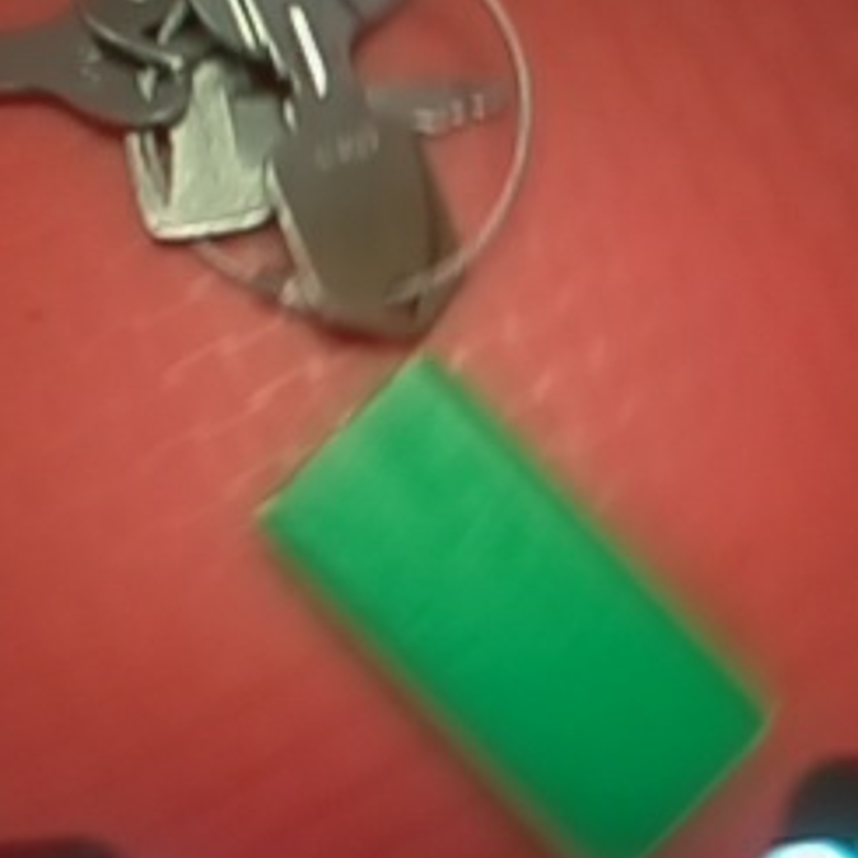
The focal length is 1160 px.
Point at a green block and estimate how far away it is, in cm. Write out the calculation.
Position in the image: (513, 618)
Edges: (339, 432), (694, 810)
Size in the image = sqrt((694 - 339)**2 + (810 - 432)**2) = 519 px
True size ~ 6.3 cm
Distance from the camera = focal length * true size / size in the image = 1160 * 6.3 / 519 = 14.1 cm
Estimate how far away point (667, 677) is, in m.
0.140
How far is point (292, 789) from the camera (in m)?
0.145
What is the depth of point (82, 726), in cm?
14.3
